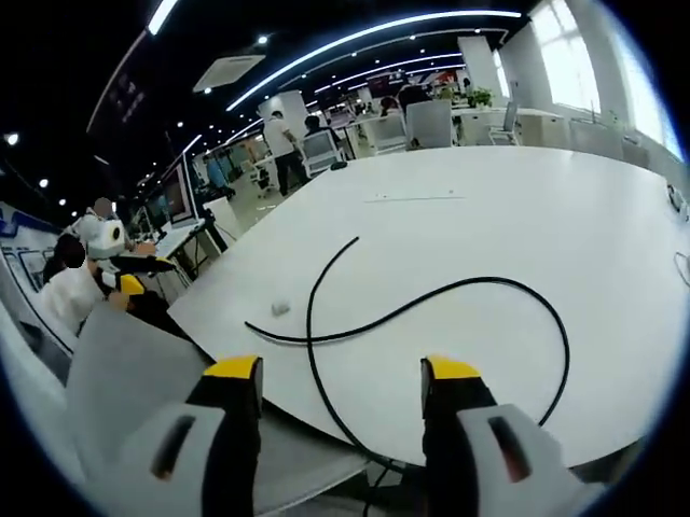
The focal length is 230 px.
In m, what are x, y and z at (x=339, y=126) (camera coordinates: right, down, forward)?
(-0.099, -2.192, 3.277)

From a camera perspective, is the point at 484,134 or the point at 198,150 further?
the point at 198,150

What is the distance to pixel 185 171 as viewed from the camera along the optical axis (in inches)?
21.87

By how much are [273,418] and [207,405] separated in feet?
0.666

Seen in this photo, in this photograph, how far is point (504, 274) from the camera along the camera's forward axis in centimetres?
29.4

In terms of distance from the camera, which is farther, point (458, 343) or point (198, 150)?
point (198, 150)

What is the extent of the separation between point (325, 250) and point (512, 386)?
1.475 ft

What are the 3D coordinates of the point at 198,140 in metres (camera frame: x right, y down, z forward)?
(-3.774, -3.084, 4.370)

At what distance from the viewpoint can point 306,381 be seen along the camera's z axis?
0.880 feet

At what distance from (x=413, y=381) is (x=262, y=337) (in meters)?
0.258

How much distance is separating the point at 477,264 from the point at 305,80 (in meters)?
6.697

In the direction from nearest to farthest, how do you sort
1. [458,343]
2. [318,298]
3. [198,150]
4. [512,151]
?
[458,343]
[318,298]
[512,151]
[198,150]

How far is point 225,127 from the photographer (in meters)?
4.621

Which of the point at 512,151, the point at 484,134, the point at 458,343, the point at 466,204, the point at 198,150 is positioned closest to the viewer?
the point at 458,343

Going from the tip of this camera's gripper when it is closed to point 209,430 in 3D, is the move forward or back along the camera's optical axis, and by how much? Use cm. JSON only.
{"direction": "back", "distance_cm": 6.2}

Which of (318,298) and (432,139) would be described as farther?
(432,139)

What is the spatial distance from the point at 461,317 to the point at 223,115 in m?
6.532

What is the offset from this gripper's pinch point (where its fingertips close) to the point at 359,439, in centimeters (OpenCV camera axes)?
(1.1, 13.2, 6.1)

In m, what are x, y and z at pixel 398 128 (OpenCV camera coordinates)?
(0.619, -1.526, 2.276)

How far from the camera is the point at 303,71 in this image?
4.206 m

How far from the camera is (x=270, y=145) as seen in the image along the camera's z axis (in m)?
3.301

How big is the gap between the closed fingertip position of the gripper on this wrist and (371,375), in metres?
0.151

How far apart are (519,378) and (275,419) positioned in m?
0.299

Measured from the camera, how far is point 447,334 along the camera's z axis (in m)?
0.259

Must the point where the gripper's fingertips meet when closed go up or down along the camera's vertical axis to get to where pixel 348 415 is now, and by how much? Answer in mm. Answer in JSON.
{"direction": "down", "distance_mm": 116}

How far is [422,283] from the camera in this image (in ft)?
1.132

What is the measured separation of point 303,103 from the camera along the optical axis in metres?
5.410
